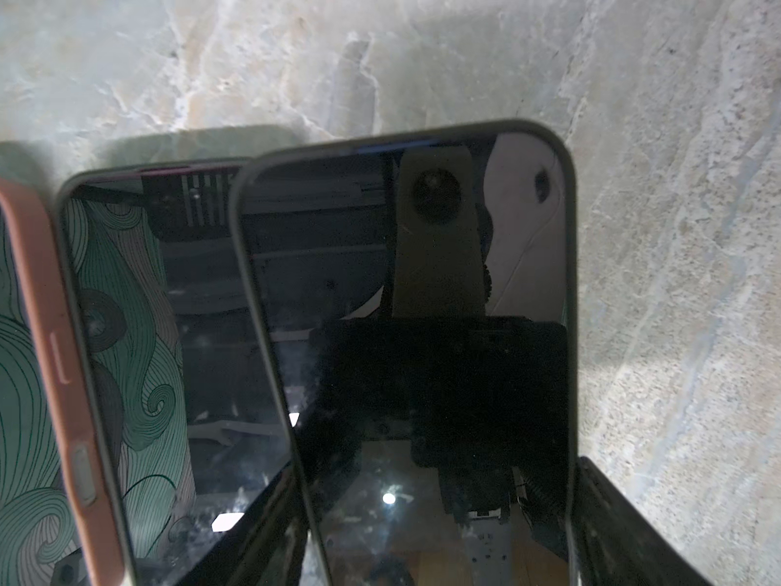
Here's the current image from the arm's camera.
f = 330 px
By how much, and which way, is the phone case at (69, 385) off to the side of the gripper?
[A] 126mm to the right
[B] 126mm to the left
[B] 126mm to the left
How far forward must the end effector still travel before its fingertips draw even with the phone case at (69, 385)?
[A] 27mm
[B] 58mm
[A] 27mm
